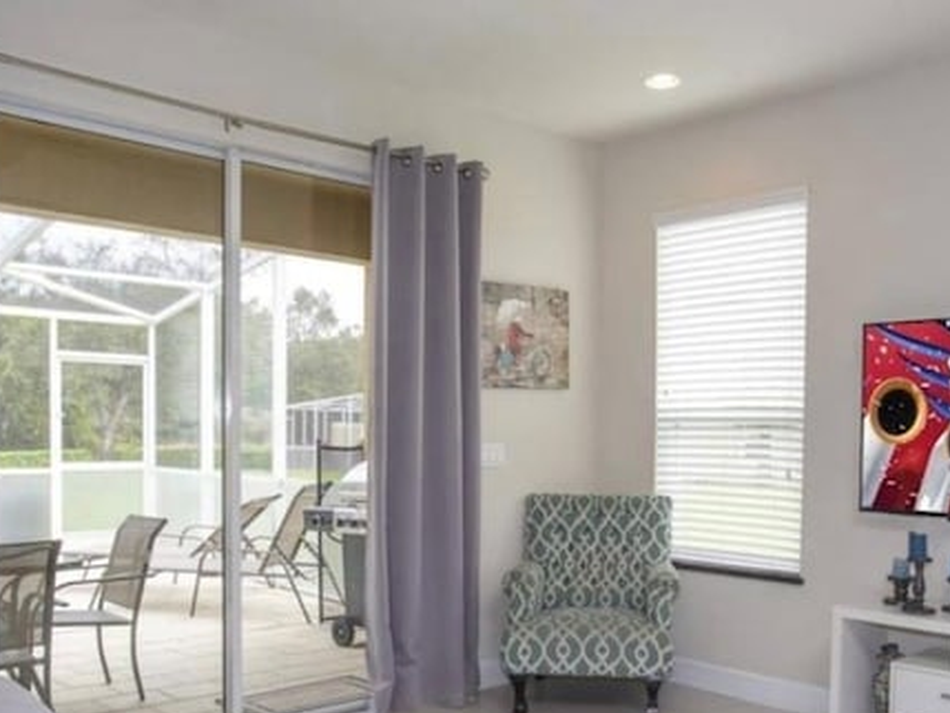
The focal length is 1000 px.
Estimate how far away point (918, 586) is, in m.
3.837
